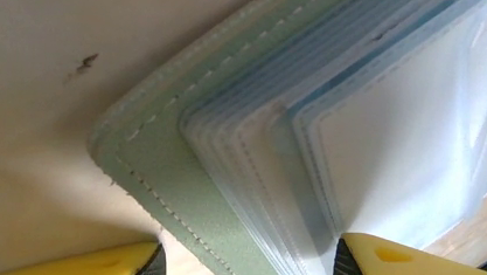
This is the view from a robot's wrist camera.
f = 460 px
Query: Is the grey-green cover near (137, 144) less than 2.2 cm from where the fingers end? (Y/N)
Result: N.
